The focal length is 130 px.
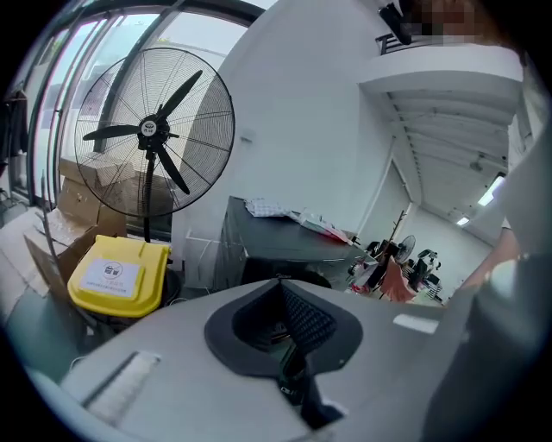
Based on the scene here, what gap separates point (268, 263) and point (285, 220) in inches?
12.36

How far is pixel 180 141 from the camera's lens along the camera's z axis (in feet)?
1.550

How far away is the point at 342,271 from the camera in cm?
45.2

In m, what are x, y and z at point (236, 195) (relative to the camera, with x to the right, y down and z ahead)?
(-0.295, -0.166, 0.920)

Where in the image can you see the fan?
[155, 129]

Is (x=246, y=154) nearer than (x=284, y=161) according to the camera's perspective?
Yes

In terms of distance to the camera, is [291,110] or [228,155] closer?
[228,155]

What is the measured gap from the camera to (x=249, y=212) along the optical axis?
1.654 ft

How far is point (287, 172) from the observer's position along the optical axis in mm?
1002

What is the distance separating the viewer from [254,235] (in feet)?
1.121

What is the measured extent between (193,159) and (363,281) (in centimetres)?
223.7

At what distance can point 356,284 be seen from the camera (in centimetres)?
140.8

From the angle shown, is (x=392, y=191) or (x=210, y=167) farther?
(x=392, y=191)

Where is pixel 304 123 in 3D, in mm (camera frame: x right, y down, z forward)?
(209, -737, 877)

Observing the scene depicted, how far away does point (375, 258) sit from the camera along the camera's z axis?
6.716 ft

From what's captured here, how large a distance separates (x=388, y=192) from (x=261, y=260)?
3135 millimetres

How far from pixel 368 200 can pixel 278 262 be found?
195.9cm

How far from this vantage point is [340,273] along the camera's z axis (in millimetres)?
447
